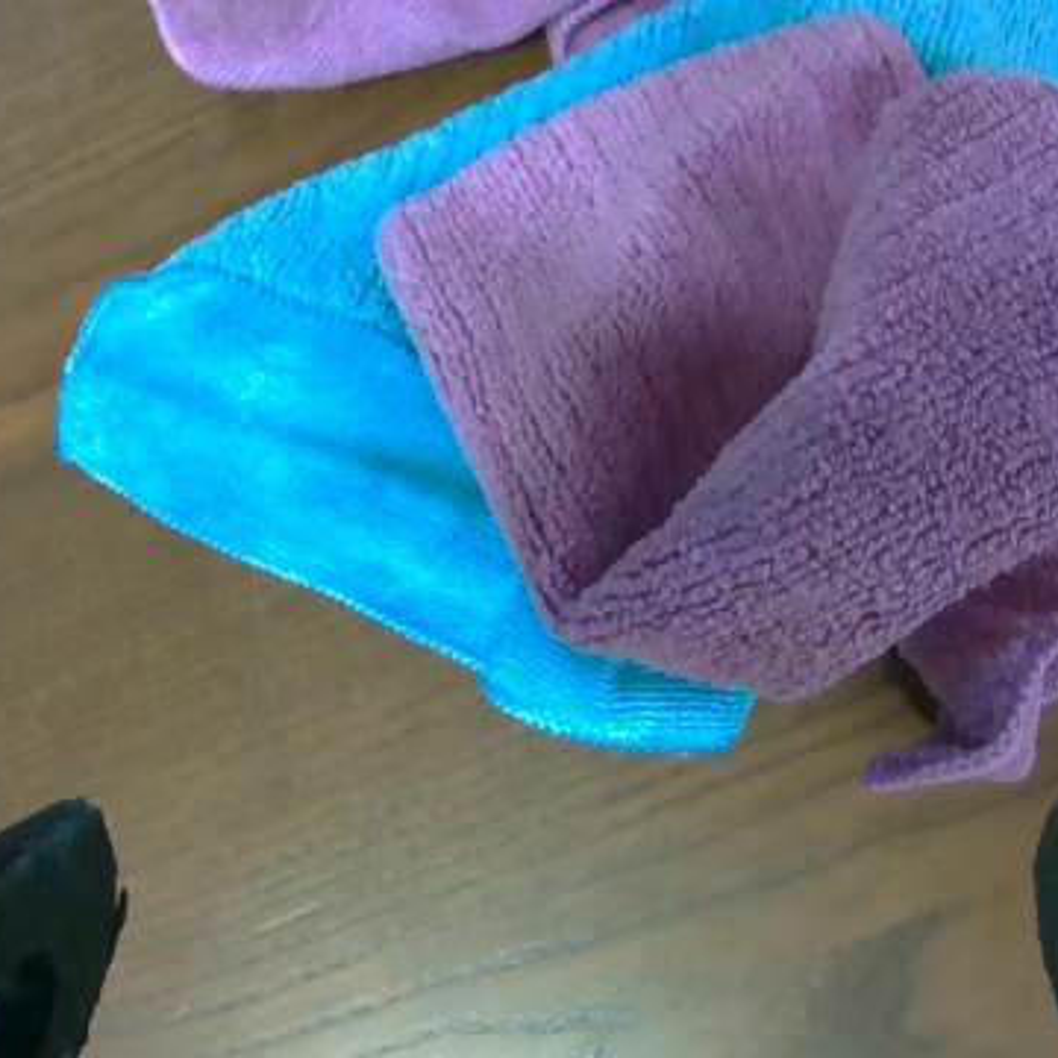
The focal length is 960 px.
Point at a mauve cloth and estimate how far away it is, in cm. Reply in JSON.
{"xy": [933, 395], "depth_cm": 14.3}
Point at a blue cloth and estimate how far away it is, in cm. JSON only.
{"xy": [254, 415], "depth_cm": 24.2}
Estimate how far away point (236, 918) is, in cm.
22.2
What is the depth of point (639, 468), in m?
0.180
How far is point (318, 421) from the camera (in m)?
0.239
